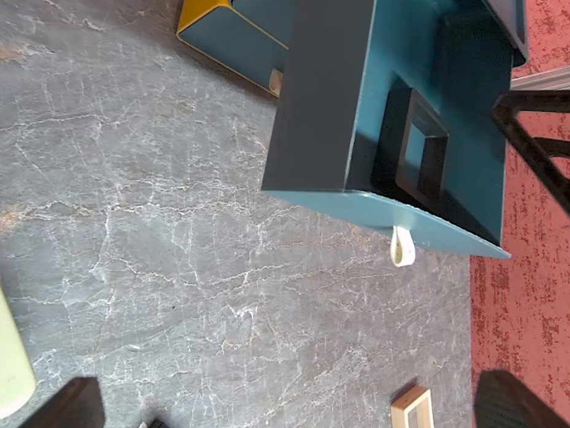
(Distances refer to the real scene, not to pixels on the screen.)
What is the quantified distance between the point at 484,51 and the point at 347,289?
288 mm

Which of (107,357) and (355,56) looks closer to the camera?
(355,56)

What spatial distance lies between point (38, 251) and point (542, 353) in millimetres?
768

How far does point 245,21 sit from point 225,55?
0.194ft

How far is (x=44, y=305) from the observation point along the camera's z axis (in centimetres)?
27.7

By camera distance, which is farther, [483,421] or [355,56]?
[355,56]

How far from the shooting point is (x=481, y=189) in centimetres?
31.6

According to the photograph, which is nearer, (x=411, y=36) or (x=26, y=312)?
(x=26, y=312)

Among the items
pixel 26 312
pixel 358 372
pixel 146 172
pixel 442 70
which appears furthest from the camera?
pixel 358 372

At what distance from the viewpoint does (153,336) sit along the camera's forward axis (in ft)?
1.084

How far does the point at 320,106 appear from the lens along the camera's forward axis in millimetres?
198

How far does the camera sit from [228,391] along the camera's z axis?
37.8cm

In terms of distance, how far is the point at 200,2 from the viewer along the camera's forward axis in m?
0.315

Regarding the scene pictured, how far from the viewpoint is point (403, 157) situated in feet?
0.938

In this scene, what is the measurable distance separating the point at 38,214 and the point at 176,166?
10.7cm

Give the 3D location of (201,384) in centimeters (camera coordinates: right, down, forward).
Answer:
(-6.9, 12.9, 36.1)

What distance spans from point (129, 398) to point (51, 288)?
9.6cm

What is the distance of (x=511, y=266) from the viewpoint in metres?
0.770

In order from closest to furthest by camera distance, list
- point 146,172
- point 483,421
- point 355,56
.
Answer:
1. point 483,421
2. point 355,56
3. point 146,172

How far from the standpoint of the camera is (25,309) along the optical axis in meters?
0.269

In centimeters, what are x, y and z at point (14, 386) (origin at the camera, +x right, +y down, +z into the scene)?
(-14.2, 8.3, 23.0)

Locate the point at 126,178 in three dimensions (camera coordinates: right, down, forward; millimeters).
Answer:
(-121, -27, 314)

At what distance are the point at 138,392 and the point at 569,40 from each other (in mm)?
767
